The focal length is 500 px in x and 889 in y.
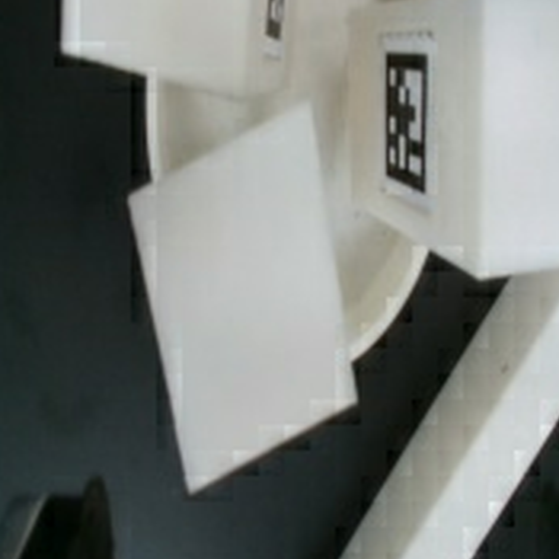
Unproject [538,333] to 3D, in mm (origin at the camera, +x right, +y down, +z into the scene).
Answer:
(95, 11, 184)

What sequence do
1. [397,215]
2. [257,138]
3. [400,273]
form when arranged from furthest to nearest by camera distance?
[400,273] → [397,215] → [257,138]

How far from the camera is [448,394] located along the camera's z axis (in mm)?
210

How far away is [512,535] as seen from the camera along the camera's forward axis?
0.229 metres

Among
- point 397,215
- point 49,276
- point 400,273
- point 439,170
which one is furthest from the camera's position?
point 49,276

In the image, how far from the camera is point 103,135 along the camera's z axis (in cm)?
18.9

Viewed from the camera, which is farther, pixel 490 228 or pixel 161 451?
pixel 161 451

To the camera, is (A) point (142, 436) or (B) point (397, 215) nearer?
(B) point (397, 215)

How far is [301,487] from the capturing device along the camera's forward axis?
218 mm

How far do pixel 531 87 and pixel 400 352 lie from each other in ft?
0.378

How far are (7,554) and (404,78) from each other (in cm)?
10.3

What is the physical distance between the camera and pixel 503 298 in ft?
0.682

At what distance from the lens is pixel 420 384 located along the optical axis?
0.703 ft

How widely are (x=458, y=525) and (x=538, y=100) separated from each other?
115 mm

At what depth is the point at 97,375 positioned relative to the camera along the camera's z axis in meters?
0.204

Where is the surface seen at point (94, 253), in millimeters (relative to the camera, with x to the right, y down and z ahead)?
(-71, -6, 196)

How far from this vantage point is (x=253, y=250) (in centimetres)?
9.3

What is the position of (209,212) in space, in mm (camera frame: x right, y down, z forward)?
(-13, -7, 92)

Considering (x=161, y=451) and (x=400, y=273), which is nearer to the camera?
(x=400, y=273)

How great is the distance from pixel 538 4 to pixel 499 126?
0.015m

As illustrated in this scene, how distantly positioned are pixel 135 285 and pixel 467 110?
0.445 ft

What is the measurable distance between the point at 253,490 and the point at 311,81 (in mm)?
101

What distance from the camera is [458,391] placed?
0.207 metres
